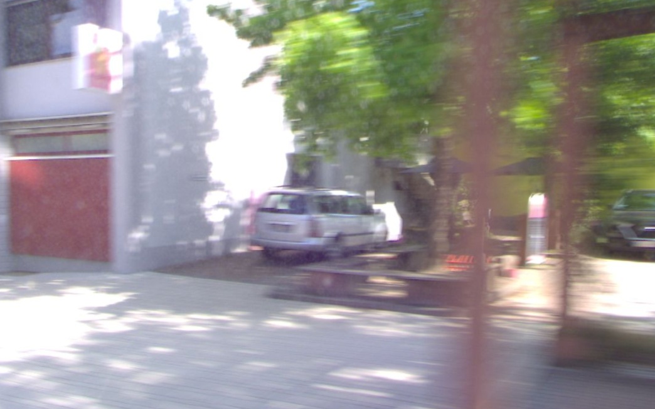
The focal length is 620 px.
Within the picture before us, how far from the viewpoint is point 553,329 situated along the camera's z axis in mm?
6057

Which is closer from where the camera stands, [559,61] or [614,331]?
[559,61]

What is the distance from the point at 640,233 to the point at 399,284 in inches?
531

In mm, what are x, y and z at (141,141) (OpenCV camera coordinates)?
(-3622, -1178, 11898)

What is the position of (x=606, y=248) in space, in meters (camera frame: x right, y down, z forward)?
(6.82, 1.05, 15.29)

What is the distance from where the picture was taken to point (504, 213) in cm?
547

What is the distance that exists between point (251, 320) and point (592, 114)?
4.27 m

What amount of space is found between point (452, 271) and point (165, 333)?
442cm

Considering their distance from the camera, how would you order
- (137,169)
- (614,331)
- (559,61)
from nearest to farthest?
(559,61) < (614,331) < (137,169)

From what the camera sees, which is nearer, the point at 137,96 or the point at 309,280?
the point at 309,280

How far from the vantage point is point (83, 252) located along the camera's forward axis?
11.8 meters

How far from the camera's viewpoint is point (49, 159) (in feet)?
40.1

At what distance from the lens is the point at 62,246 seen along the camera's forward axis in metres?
12.1

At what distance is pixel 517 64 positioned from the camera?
555cm

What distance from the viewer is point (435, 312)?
7.98m

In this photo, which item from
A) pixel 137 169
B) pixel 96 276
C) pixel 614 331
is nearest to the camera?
pixel 614 331

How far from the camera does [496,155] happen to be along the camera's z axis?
5.48m

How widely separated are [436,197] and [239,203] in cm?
1311

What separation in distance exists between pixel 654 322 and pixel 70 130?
406 inches

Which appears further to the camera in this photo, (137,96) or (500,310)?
(137,96)

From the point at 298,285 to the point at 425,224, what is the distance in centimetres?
1216

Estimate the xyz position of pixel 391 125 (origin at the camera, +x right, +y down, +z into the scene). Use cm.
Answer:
(33, -40, 327)

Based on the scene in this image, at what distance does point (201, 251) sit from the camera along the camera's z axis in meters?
13.5
